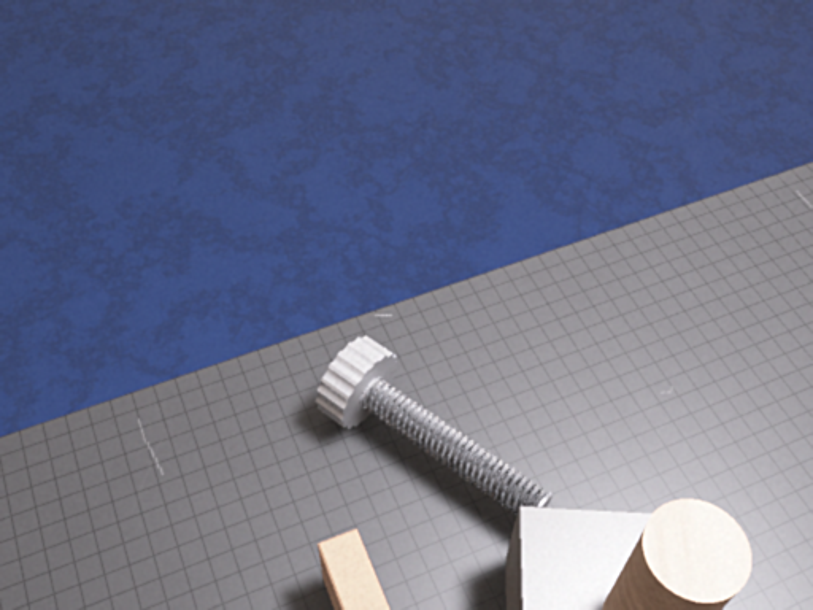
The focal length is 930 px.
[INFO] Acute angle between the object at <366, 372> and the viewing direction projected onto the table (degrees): 53 degrees
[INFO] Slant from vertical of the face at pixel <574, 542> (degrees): 90 degrees
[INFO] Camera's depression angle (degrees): 53 degrees
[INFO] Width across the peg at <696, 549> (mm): 30 millimeters
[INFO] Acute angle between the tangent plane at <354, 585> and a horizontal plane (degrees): 0 degrees
